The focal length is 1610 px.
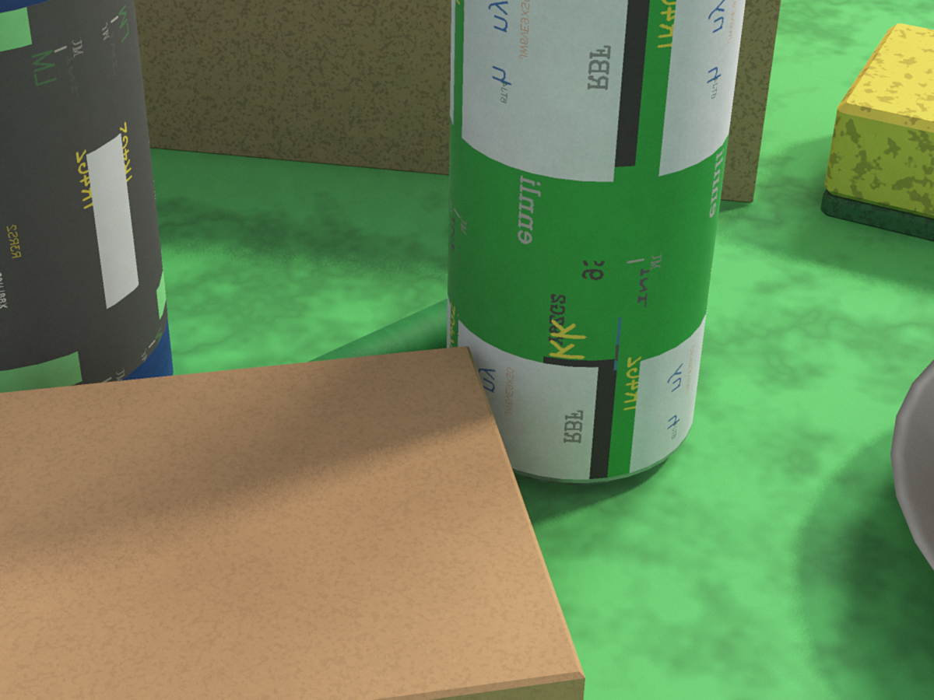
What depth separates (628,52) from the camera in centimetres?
27.0

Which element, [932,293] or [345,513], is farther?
[932,293]

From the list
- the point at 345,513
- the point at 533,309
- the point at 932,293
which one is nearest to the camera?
the point at 345,513

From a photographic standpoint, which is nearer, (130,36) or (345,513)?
(345,513)

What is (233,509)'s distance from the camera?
27.6cm

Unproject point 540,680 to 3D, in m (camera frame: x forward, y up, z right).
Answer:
(0.245, -0.050, 0.011)

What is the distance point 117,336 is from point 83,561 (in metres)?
0.072

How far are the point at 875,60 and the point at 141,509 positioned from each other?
24.5 centimetres

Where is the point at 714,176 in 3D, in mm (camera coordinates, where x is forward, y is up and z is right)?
(298, 32, 46)

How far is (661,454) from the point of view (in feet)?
1.077

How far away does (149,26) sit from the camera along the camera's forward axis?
423 millimetres

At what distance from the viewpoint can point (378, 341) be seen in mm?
351

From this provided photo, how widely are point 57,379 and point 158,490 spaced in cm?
5.2

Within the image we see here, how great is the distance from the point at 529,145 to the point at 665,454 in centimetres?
8.0

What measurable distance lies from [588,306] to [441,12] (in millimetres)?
137

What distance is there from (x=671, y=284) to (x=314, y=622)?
97mm

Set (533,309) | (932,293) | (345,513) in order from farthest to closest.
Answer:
(932,293) → (533,309) → (345,513)

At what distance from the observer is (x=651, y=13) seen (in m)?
0.267

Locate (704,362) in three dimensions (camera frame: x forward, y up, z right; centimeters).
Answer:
(36.6, -0.3, 5.4)

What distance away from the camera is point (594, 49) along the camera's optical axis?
0.270 meters

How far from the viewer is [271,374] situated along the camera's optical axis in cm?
30.8

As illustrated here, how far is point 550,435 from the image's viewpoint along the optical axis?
31.8 cm
